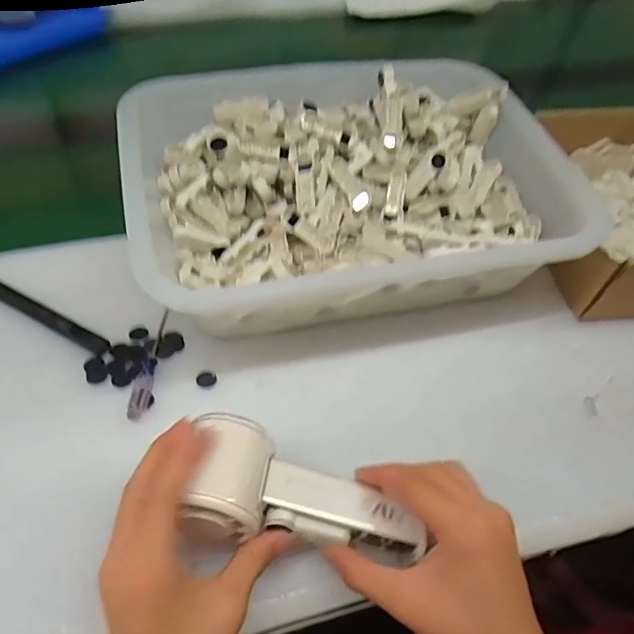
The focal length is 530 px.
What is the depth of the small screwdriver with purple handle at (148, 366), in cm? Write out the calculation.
Edges: (164, 309), (138, 420)
True size ≈ 8.6 cm
Size in the image = √((164 - 138)² + (420 - 309)²) = 114 px
Depth = focal length × true size / size in the image = 530 × 8.6 / 114 = 40.0 cm
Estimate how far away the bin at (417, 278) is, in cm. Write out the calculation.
Edges: (129, 259), (610, 211)
True size ≈ 42.3 cm
Size in the image = √((610 - 129)² + (259 - 211)²) = 483 px
Depth = focal length × true size / size in the image = 530 × 42.3 / 483 = 46.4 cm
